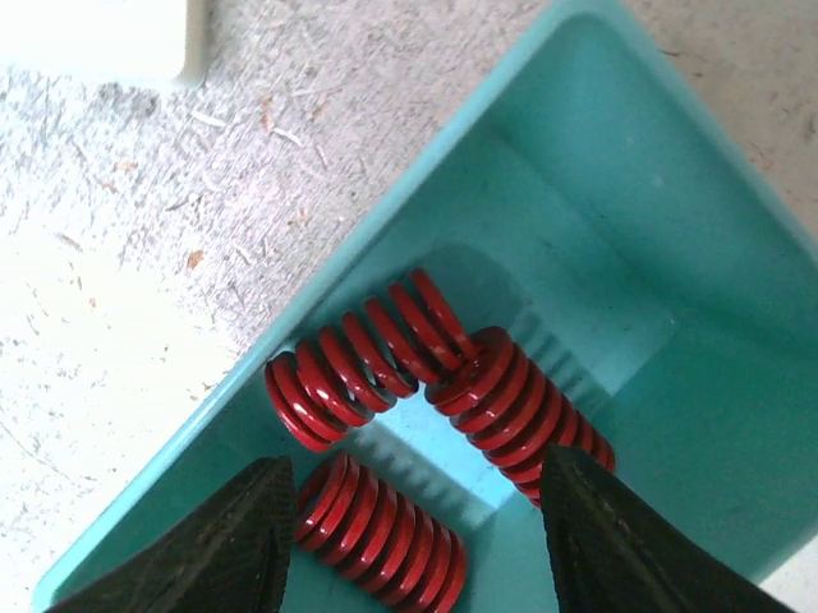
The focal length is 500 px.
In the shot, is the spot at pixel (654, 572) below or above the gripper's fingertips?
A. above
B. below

B.

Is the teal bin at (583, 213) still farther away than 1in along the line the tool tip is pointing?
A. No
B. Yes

B.

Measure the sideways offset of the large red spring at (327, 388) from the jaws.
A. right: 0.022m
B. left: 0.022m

B.

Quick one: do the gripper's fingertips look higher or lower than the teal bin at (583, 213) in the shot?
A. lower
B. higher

A.

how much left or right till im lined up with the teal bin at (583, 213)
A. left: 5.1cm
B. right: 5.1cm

B.

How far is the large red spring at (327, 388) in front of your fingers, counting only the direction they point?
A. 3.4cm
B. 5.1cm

A.

